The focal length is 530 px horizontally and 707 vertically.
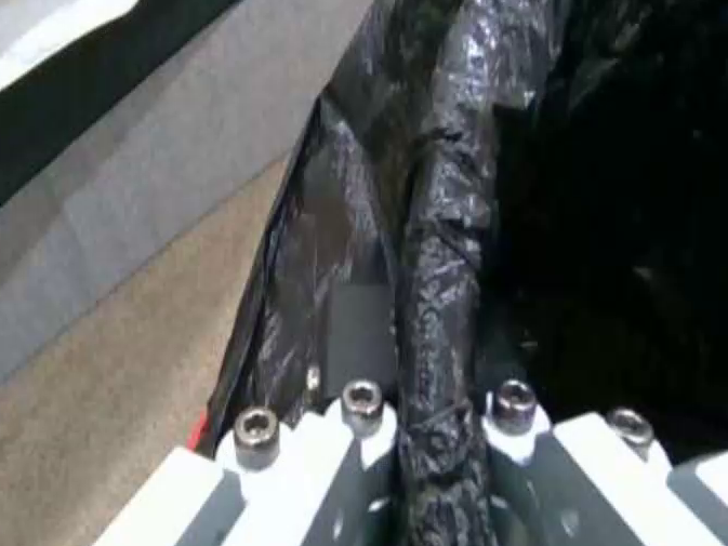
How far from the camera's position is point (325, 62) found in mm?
625

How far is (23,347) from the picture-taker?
1.575ft

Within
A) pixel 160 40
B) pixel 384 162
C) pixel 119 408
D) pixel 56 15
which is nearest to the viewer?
pixel 384 162

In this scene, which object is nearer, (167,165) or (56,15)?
(56,15)

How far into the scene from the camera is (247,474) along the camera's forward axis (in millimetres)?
88

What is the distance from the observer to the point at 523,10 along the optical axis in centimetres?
12.1

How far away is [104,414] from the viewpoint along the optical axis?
47.9 centimetres

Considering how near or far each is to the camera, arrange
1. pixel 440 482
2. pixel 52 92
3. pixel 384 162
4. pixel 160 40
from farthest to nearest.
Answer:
pixel 160 40
pixel 52 92
pixel 384 162
pixel 440 482

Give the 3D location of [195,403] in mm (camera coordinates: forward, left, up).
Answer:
(490, 157, -91)

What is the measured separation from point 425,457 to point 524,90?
0.07m

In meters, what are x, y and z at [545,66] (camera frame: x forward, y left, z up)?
(0.122, -0.042, 0.036)

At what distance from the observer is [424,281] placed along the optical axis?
100 mm

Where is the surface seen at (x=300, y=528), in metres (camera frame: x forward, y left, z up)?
(0.072, 0.009, -0.026)

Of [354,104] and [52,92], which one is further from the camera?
[52,92]

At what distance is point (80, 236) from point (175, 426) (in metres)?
0.15

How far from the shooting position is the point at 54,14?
291mm

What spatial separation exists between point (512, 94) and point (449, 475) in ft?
0.21

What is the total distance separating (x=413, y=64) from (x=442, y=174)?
0.107 feet

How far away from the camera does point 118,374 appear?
1.637ft

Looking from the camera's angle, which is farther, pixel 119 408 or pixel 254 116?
pixel 254 116

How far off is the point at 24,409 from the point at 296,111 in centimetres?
36.4

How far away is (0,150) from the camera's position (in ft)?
1.07

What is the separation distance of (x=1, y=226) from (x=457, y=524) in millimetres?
442
